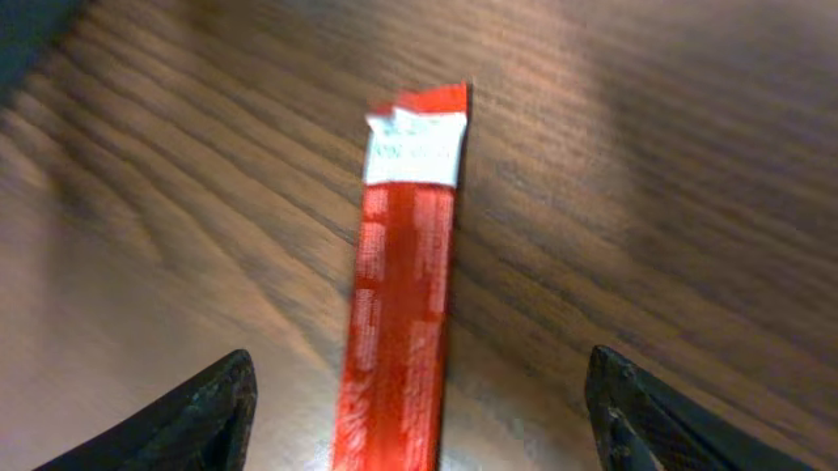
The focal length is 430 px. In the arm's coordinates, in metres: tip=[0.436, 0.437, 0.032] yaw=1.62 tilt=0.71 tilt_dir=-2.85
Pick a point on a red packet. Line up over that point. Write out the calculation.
Red packet: at (394, 361)
Going straight down, the gripper lands at: (432, 380)
Error right in the image ≈ -0.011 m
Error up in the image ≈ 0.005 m
Image right, in the arm's axes = (cos(yaw), sin(yaw)) = (cos(1.62), sin(1.62)) = (-0.049, 0.999)
Image up, in the arm's axes = (-sin(yaw), cos(yaw)) = (-0.999, -0.049)
Move = error right * image right + error up * image up = -0.011 * (-0.049, 0.999) + 0.005 * (-0.999, -0.049) = (-0.004, -0.011) m
Goal = tip + move = (0.436, 0.437) + (-0.004, -0.011) = (0.432, 0.426) m
Length of the move = sqrt((-0.004)^2 + (-0.011)^2) = 0.012 m
Lined up already (within 0.02 m)? 0.012 < 0.02, so yes
